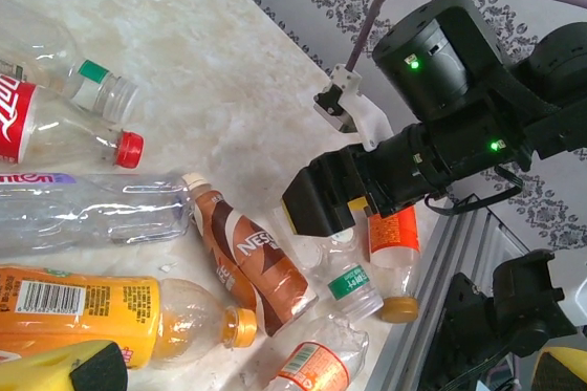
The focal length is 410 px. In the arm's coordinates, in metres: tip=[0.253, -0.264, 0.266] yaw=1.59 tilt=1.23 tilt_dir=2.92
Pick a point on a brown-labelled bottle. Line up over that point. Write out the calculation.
Brown-labelled bottle: at (254, 267)
Spot straight below the gripper: below the picture
Error right in the picture ≈ 0.057 m
Error up in the picture ≈ 0.149 m
Picture right, in the arm's axes = (cos(yaw), sin(yaw)) = (cos(1.59), sin(1.59)) = (-0.019, 1.000)
Picture up, in the arm's axes = (-sin(yaw), cos(yaw)) = (-1.000, -0.019)
Move = error right × picture right + error up × picture up = 0.057 × (-0.019, 1.000) + 0.149 × (-1.000, -0.019) = (-0.150, 0.054) m
Target = tip + move = (0.253, -0.264) + (-0.150, 0.054) = (0.103, -0.210) m
Length of the move = √((-0.150)² + 0.054²) = 0.159 m
Lined up before moving (within 0.02 m)? 0.159 ≥ 0.02, so no
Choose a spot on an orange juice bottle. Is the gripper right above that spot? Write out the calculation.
Orange juice bottle: at (168, 321)
Spot straight below the gripper: below the picture
Error right in the picture ≈ 0.001 m
Error up in the picture ≈ 0.086 m
Picture right, in the arm's axes = (cos(yaw), sin(yaw)) = (cos(1.59), sin(1.59)) = (-0.019, 1.000)
Picture up, in the arm's axes = (-sin(yaw), cos(yaw)) = (-1.000, -0.019)
Move = error right × picture right + error up × picture up = 0.001 × (-0.019, 1.000) + 0.086 × (-1.000, -0.019) = (-0.086, -0.001) m
Target = tip + move = (0.253, -0.264) + (-0.086, -0.001) = (0.167, -0.265) m
Length of the move = √((-0.086)² + (-0.001)²) = 0.086 m
Lined up (within 0.02 m)? 0.086 ≥ 0.02, so no
